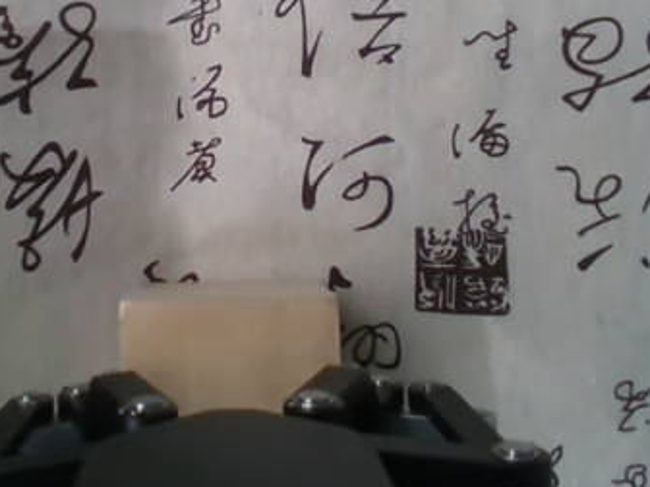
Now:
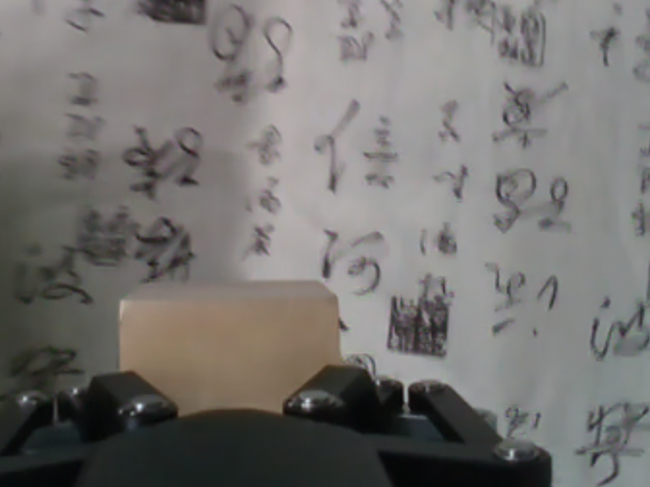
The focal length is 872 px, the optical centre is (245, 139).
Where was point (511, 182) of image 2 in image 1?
[585, 38]
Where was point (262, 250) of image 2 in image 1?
[204, 176]
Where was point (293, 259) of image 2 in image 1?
[254, 186]
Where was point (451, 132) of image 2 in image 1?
out of view
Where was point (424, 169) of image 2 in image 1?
[448, 30]
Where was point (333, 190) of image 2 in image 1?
[309, 75]
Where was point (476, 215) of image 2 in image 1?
[535, 93]
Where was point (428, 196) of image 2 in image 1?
[458, 70]
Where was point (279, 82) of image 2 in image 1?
out of view
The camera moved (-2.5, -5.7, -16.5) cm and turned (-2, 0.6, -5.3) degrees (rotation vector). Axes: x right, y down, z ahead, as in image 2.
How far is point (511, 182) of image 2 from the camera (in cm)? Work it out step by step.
Match in image 1: (585, 38)
Lens distortion: small
Without the rotation = (585, 38) rotated by (2, -0.6, 5.3) degrees = (585, 39)
Disparity in y = 39 − 182 = -143 px
Pixels from centre = 39 − 139 = -100 px
Depth = (focal length × move down − pixels from centre × move ahead) / disparity = (872 × (-5.7) − (-100) × (-16.5)) / (-143) = (-4970.4 − 1650) / (-143) = -6620.4 / (-143) = 46.3 cm
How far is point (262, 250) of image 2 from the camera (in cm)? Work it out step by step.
Match in image 1: (204, 176)
Lens distortion: small
Without the rotation = (204, 176) rotated by (2, -0.6, 5.3) degrees = (193, 141)
Disparity in y = 141 − 250 = -109 px
Pixels from centre = 141 − 139 = 2 px
Depth = (focal length × move down − pixels from centre × move ahead) / disparity = (872 × (-5.7) − 2 × (-16.5)) / (-109) = (-4970.4 − (-33)) / (-109) = -4937.4 / (-109) = 45.3 cm
